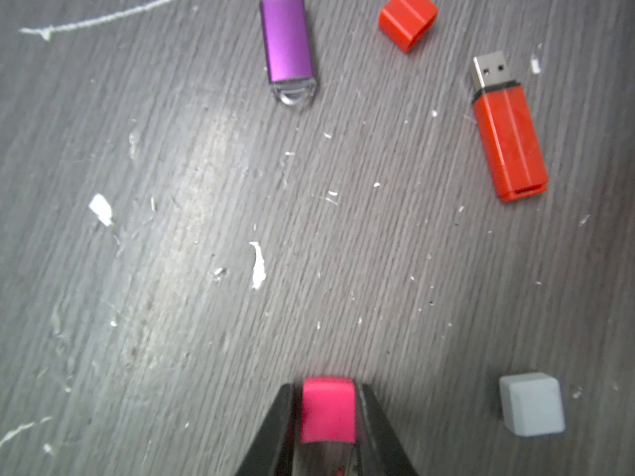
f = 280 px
What is the full left/right, up/down, forward/back move of the jaws toward the purple metallic USB drive at [287, 47] in millimetres?
Left by 17 mm, up by 102 mm, forward by 58 mm
How far must the jaws travel forward to reach the level of the red cap at [408, 19] in millimetres?
66 mm
fingers to the pink cap at [328, 417] how far
(in millimetres)
8 mm
Please report the up or down distance, in the wrist camera image, between the gripper's pointing line and the red USB drive at [509, 140]. (in millimetres)
Up by 73 mm
After a 60 mm push forward along its pointing axis, is the end effector still shy of the red USB drive at [509, 140]? Reply YES or NO.
NO
Compute the lateral displacement of the red cap at [408, 19] from the center of the fingertips. (in millimetres)
Right by 28 mm
